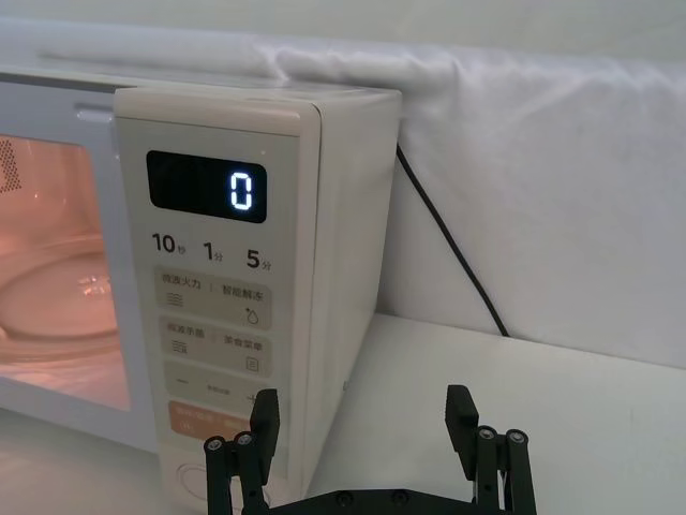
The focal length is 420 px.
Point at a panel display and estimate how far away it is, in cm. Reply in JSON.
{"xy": [210, 187], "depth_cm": 16.9}
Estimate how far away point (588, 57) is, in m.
0.377
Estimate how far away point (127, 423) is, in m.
0.263
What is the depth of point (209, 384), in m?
0.212
